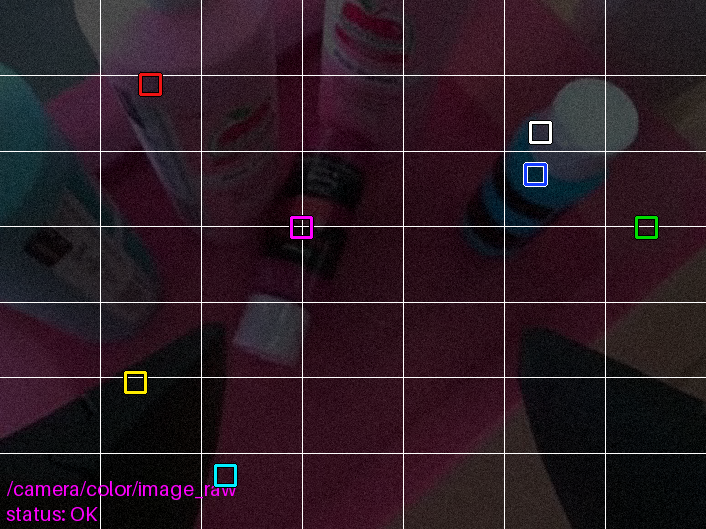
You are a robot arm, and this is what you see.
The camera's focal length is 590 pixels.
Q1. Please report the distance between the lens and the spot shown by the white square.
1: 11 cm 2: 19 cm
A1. 2: 19 cm

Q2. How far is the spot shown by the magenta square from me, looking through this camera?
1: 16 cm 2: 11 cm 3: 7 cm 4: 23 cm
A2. 4: 23 cm

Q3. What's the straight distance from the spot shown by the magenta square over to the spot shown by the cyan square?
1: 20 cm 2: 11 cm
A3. 2: 11 cm

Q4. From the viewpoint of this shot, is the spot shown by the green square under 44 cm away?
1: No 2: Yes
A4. 2: Yes

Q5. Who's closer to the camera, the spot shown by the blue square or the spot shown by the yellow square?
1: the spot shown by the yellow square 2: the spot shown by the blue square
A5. 1: the spot shown by the yellow square

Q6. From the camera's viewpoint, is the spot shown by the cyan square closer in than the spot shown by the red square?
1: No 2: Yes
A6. 1: No

